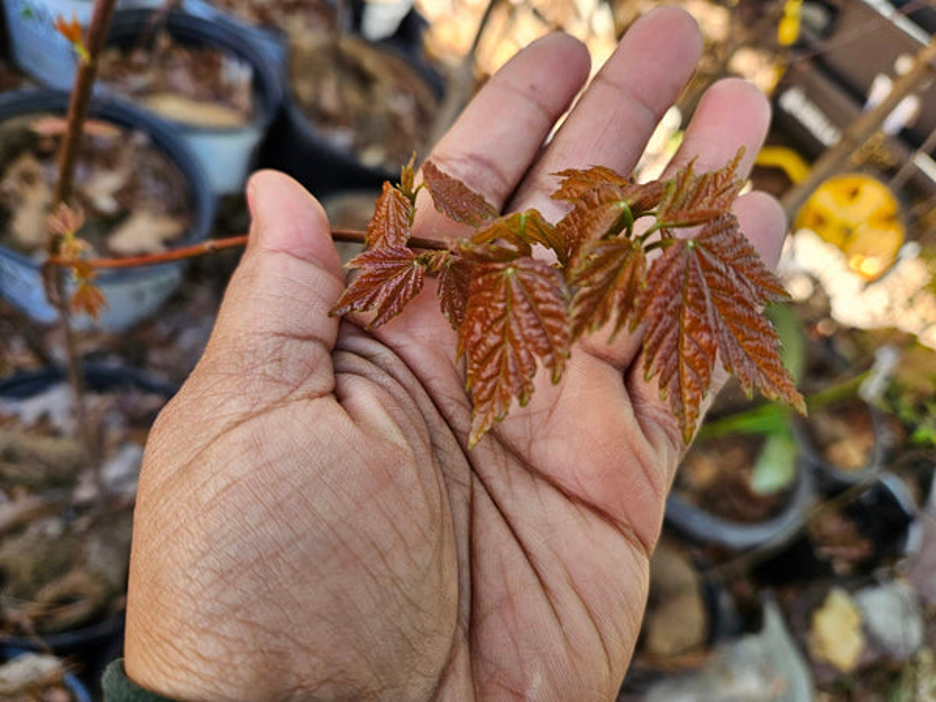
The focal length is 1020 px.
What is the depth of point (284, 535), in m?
0.287
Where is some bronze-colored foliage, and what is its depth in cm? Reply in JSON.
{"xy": [585, 283], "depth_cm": 26.3}
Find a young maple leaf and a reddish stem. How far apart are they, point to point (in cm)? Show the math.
Young maple leaf: pixel (712, 320), depth ≈ 26.7 cm
Reddish stem: pixel (220, 245), depth ≈ 30.9 cm
Difference across the image ≈ 14.1 cm
Depth difference = 30.9 − 26.7 = 4.2 cm
Total distance = √(difference across the image² + depth difference²) = √(14.1² + 4.2²) = 14.7 cm
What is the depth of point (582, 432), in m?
0.337
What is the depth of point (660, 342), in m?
0.266
